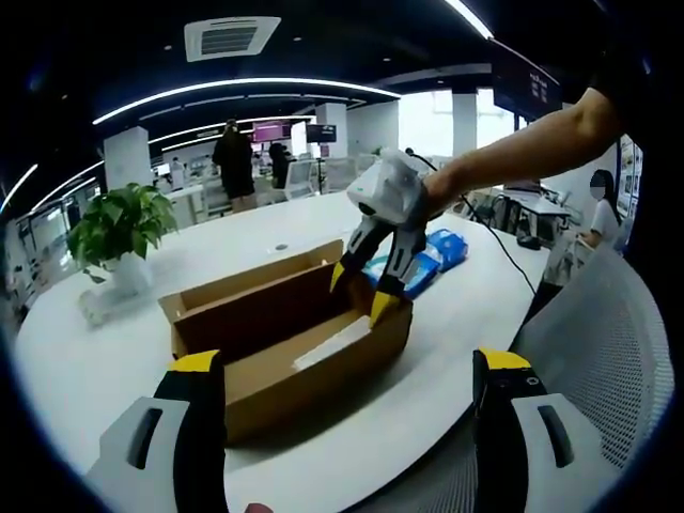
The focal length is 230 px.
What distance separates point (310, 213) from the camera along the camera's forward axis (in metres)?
0.958

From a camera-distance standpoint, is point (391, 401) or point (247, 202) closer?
point (391, 401)

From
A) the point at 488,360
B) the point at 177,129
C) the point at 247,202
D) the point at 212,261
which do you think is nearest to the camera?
the point at 488,360

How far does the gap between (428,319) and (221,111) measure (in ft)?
22.021

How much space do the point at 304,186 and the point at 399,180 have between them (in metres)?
2.864

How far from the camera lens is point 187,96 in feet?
9.434

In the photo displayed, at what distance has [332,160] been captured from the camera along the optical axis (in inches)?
130.56

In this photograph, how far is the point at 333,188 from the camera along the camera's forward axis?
10.927 ft

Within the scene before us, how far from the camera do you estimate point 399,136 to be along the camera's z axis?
542.7cm

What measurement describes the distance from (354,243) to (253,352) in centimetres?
22.3

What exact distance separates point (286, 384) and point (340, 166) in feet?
11.410

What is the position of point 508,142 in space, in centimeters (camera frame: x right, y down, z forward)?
(20.5, -14.5, 21.2)

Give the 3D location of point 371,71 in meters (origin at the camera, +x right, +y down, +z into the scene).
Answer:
(0.493, -4.228, 3.930)

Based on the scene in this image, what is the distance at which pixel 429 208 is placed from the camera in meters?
0.264

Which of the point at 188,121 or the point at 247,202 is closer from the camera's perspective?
the point at 247,202

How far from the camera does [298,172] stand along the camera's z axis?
2.738 metres

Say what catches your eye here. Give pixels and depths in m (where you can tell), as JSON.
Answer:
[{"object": "white table", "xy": [96, 353]}, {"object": "potted plant", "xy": [118, 231]}, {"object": "shoe box", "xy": [286, 337], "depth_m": 0.330}]

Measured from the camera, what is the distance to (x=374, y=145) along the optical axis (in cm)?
618.2
